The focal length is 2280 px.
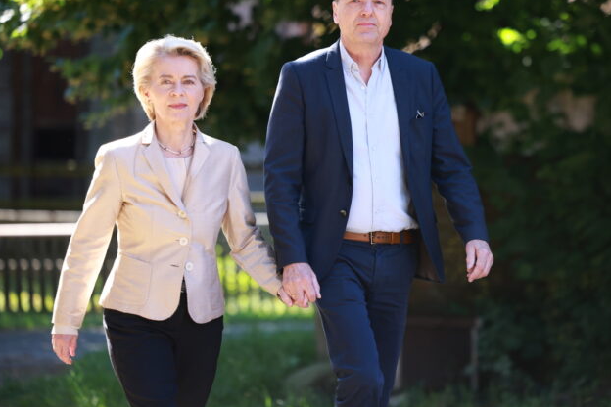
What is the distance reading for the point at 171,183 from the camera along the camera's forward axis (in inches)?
312

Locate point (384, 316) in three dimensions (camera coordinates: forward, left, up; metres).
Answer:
(8.53, -0.29, -0.42)

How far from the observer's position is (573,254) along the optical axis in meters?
15.0

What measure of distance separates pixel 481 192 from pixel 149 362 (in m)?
8.16

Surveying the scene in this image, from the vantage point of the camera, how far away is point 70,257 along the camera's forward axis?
7890mm

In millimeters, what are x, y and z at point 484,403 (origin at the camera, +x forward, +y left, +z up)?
(14336, -1122, -1257)

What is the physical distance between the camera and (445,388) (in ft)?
48.8

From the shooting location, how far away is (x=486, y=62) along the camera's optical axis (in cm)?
1510

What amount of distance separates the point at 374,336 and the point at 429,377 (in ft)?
22.3

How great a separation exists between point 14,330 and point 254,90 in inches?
263

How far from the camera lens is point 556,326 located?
15.4 m

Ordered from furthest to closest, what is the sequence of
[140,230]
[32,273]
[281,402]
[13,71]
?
[13,71]
[32,273]
[281,402]
[140,230]

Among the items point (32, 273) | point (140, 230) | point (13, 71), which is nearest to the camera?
point (140, 230)

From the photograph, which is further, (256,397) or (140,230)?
(256,397)

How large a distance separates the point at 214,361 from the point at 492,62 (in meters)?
7.38

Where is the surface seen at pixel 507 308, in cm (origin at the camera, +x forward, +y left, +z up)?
(1564, -138, -72)

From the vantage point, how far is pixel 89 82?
16.2m

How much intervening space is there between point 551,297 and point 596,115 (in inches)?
69.0

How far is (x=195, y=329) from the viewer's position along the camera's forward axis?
26.1 ft

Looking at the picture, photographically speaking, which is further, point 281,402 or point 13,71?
point 13,71

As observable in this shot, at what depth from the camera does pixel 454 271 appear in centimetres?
1533

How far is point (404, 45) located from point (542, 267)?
6.18ft

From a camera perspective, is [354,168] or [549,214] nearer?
[354,168]
